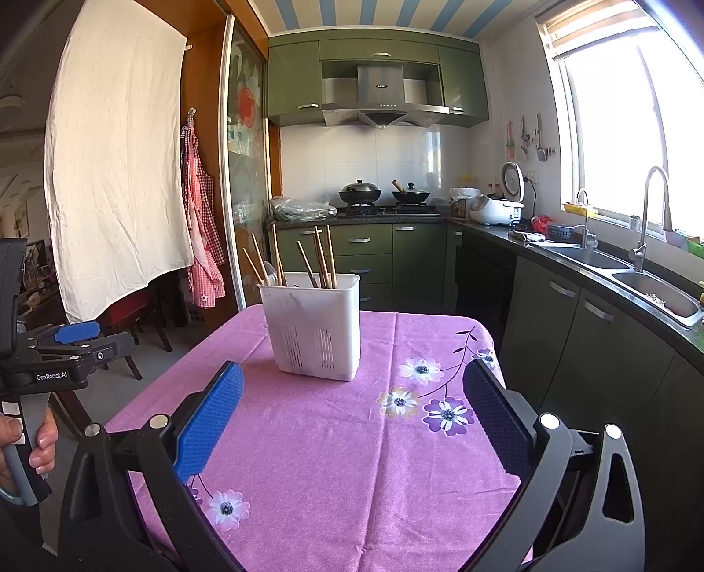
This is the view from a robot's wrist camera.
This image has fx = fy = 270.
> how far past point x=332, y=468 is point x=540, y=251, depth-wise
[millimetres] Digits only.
586
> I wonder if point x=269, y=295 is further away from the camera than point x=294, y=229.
nope
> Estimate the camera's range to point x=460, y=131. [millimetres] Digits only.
2047
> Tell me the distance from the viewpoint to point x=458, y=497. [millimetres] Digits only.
207
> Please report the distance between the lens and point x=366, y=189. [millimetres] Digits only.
1897
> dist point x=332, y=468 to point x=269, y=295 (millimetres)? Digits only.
249
